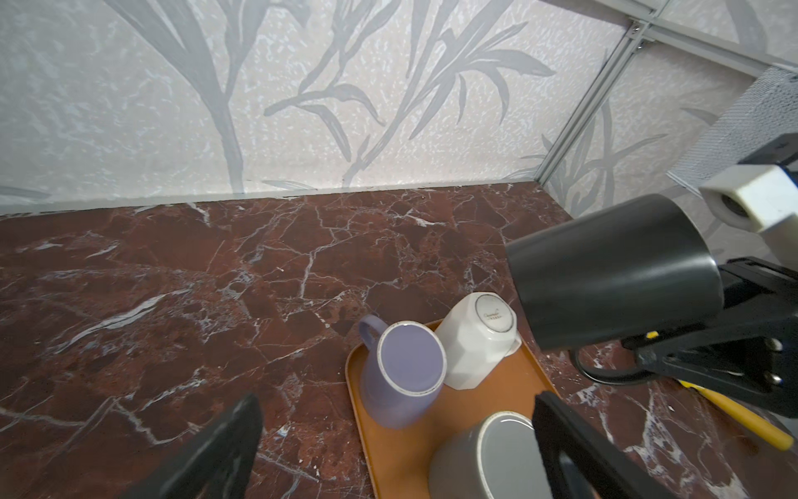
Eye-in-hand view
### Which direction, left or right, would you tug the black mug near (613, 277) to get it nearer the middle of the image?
left

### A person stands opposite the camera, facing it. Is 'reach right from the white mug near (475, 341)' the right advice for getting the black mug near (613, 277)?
no

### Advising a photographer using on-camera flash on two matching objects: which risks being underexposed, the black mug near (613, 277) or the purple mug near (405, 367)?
the purple mug

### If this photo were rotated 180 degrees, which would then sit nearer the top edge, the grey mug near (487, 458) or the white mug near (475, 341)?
the grey mug

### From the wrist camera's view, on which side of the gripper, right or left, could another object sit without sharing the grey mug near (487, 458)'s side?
left

